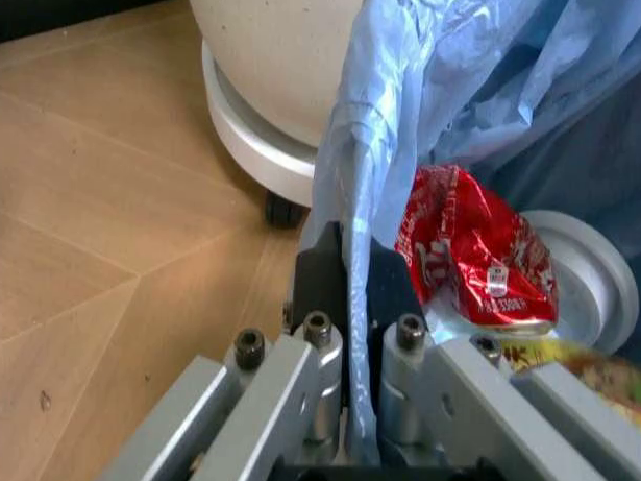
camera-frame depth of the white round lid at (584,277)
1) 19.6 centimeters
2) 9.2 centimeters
1
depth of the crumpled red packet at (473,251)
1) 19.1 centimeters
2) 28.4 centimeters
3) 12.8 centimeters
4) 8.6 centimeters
1
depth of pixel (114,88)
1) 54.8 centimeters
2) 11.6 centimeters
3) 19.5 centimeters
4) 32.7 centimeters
1
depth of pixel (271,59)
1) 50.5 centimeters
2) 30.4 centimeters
2
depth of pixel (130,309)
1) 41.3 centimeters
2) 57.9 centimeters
1
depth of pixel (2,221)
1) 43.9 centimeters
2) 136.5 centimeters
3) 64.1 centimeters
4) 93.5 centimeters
1
